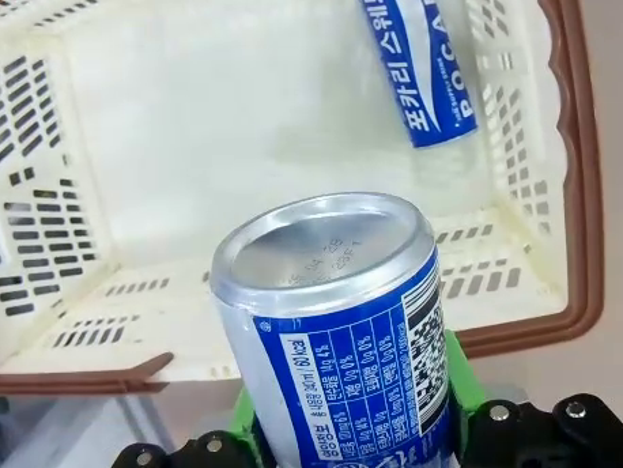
- Is pixel (159, 199) at a shallower depth than the inner can at (418, 52)? Answer in JSON.
- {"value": false}
- Guess how far pixel (565, 251) is from the lens. Measure in m. Answer in JSON.
- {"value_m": 0.204}
- What's the depth to pixel (41, 321)? Measure in m. Answer in JSON.
- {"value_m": 0.350}
